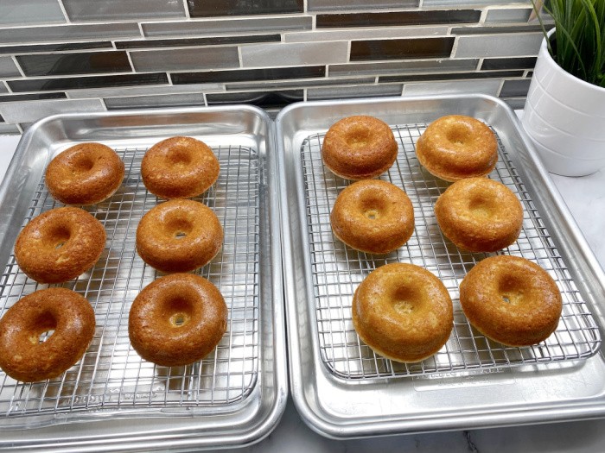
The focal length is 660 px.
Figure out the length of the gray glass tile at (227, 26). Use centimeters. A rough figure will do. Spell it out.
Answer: Eighteen centimetres
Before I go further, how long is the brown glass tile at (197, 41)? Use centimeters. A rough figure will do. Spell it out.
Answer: Eighteen centimetres
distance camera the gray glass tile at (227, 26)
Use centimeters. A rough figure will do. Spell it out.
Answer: Sixty-nine centimetres
